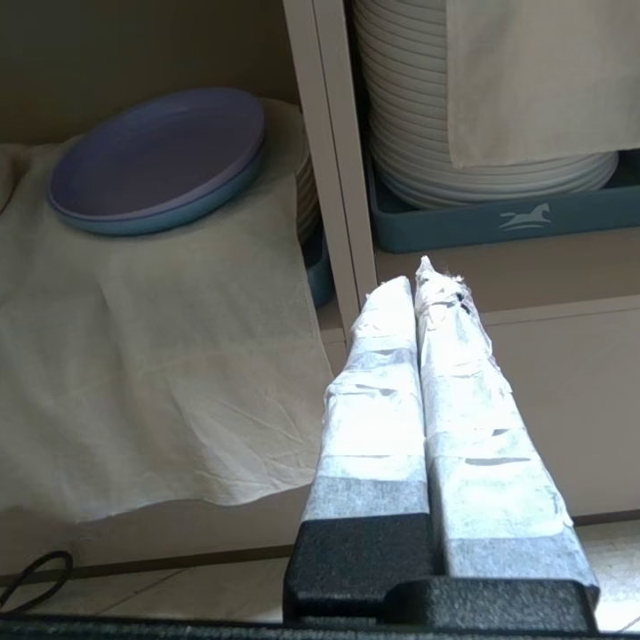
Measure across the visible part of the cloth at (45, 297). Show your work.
True size ≈ 35.0 cm
Opposite edges: (29, 151), (71, 520)
Apparent size = √((71 − 29)² + (520 − 151)²) = 371 px
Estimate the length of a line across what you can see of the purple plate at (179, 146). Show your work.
True size ≈ 19.0 cm
Opposite edges: (51, 202), (262, 111)
Apparent size = √((262 − 51)² + (202 − 111)²) = 230 px
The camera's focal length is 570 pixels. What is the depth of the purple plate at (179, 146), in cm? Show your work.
Depth = focal length × true size ÷ apparent size = 570 × 19.0 ÷ 230 = 47.1 cm
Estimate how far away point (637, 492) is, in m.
0.63
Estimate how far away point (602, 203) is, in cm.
47.9
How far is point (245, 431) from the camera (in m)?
0.48
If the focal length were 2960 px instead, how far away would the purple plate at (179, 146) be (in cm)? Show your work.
Depth = focal length × true size ÷ apparent size = 2960 × 19.0 ÷ 230 = 244.5 cm
